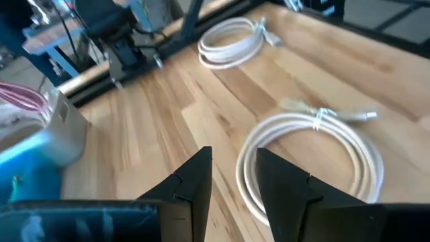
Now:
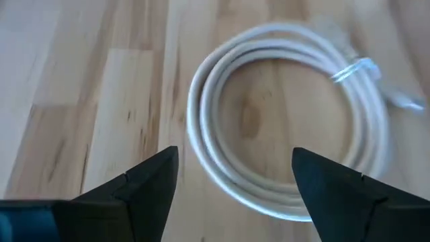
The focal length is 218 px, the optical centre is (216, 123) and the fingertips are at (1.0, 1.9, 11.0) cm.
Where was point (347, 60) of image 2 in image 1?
[312, 115]
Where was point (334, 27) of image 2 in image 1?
[293, 101]
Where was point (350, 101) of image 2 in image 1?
[333, 135]
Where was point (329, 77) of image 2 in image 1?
[313, 129]
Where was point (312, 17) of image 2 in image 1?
[279, 102]
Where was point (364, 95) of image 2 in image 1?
[336, 128]
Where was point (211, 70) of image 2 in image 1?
[244, 162]
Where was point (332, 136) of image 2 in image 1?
[339, 161]
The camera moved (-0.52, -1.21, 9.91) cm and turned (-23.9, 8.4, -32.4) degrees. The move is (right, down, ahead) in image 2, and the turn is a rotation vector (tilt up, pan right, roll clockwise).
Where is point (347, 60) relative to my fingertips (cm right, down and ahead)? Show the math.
Same point in image 1: (312, 115)
Lens distortion: small
Without the rotation = (312, 115) rotated by (23.9, -8.4, 32.4) degrees = (296, 72)
Parallax in x = 296 - 347 = -51 px
Pixels from centre = 296 - 216 = 80 px
Depth = (focal length × move right - pixels from centre × move ahead) / parallax = (218 × (-0.52) - 80 × 9.91) / (-51) = (-113.36 - 792.8) / (-51) = -906.16 / (-51) = 17.8 cm
Right of the camera = (x - centre x) × depth / focal length = (347 - 216) × 17.8 / 218 = 10.7 cm
Down from the camera = (y - centre y) × depth / focal length = (60 - 123) × 17.8 / 218 = -5.1 cm
From the fingertips = (right, down, depth) - fingertips = (10.7, -5.1, 17.8) - (1.0, 1.9, 11.0) = (9.7, -7.0, 6.8) cm
Between the fingers? no
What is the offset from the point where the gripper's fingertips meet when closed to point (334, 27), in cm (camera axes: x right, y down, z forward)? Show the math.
Same point in image 1: (293, 101)
Lens distortion: small
Without the rotation = (293, 101) rotated by (23.9, -8.4, 32.4) degrees = (291, 49)
Parallax in x = 291 - 334 = -43 px
Pixels from centre = 291 - 216 = 75 px
Depth = (focal length × move right - pixels from centre × move ahead) / parallax = (218 × (-0.52) - 75 × 9.91) / (-43) = (-113.36 - 743.25) / (-43) = -856.61 / (-43) = 19.9 cm
Right of the camera ≈ 11.0 cm
Down from the camera ≈ -8.8 cm
From the fingertips = (right, down, depth) - fingertips = (11.0, -8.8, 19.9) - (1.0, 1.9, 11.0) = (10.0, -10.7, 8.9) cm
Between the fingers? no
